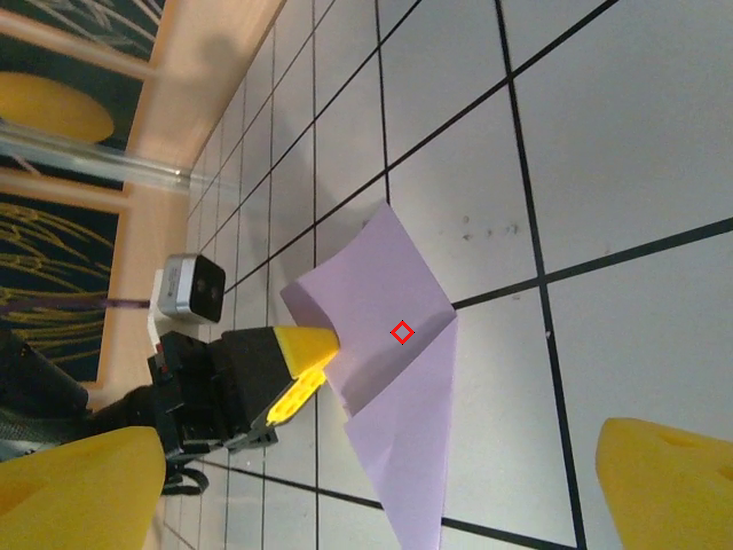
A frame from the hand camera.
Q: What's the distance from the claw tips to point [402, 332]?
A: Roughly 165mm
